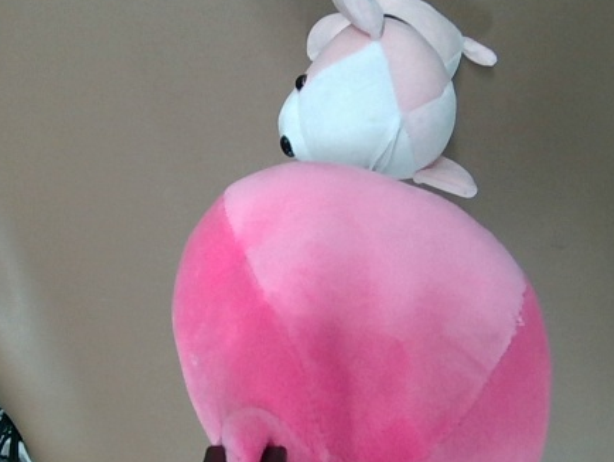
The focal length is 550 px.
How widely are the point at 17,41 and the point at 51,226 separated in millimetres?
172

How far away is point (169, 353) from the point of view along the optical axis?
604mm

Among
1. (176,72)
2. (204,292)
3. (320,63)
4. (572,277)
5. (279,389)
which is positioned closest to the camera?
(279,389)

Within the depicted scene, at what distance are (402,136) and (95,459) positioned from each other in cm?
59.1

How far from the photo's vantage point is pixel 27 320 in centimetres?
58.5

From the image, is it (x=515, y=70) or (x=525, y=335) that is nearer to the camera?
(x=525, y=335)

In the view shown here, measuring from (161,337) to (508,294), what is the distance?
0.469 metres

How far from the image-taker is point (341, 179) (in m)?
0.210

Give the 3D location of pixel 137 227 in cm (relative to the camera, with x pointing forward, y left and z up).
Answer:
(54.0, 16.9, 0.3)

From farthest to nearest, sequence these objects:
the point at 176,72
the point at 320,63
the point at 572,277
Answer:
1. the point at 572,277
2. the point at 176,72
3. the point at 320,63

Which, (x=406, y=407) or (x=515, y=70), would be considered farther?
(x=515, y=70)

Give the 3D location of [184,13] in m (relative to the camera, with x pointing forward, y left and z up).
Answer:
(0.461, 0.101, 0.178)

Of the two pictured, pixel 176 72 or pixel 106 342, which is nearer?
pixel 176 72

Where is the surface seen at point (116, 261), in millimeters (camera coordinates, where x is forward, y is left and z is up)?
(555, 196, -32)

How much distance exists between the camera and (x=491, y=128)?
1.657ft

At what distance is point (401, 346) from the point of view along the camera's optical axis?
0.179m

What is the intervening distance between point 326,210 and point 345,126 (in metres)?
0.150

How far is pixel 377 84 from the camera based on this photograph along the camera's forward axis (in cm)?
33.2

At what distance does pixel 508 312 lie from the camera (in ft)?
0.641

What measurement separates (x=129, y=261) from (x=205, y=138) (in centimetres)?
15.5

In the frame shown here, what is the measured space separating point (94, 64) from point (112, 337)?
0.951ft

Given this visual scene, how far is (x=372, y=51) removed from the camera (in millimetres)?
337

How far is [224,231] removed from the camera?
0.193 meters
